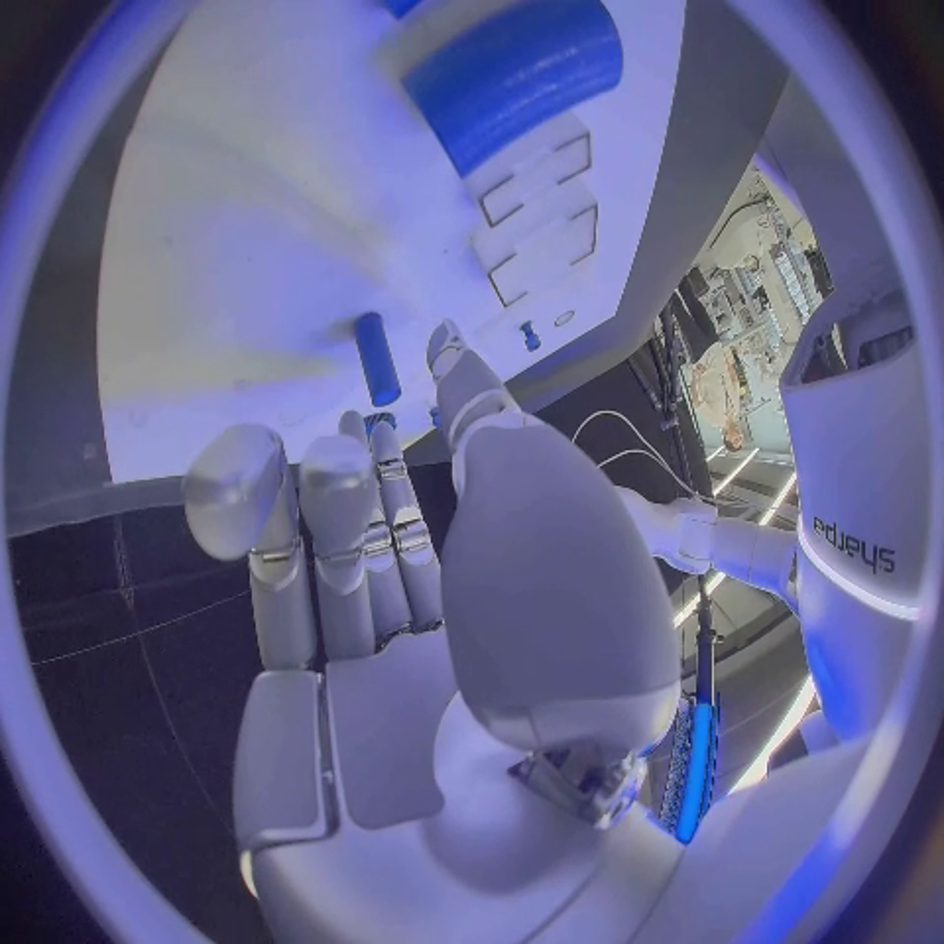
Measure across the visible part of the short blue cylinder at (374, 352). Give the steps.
Actual size ≈ 4.4 cm
Edge pixels: (365, 316), (388, 403)
Apparent size = √((388 - 365)² + (403 - 316)²) = 90 px
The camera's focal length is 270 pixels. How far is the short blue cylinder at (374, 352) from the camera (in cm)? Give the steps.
Depth = focal length × actual size / apparent size = 270 × 4.4 / 90 = 13.2 cm
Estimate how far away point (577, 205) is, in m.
0.103
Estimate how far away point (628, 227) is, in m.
0.146
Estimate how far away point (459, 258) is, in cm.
13.2
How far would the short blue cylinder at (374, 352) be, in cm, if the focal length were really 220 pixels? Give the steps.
Depth = focal length × actual size / apparent size = 220 × 4.4 / 90 = 10.8 cm
